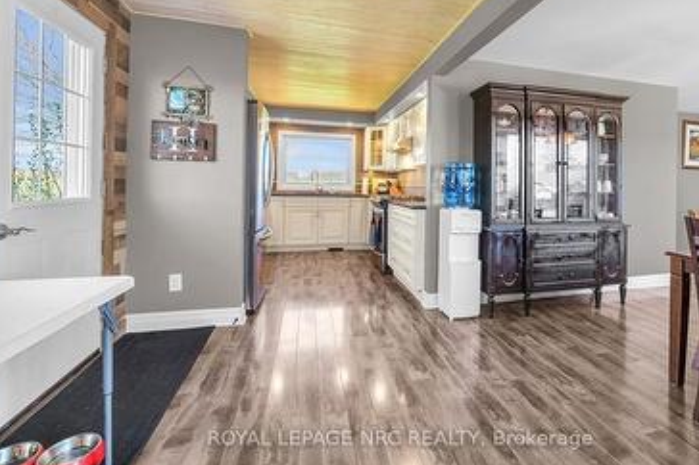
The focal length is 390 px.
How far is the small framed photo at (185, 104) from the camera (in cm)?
305.9
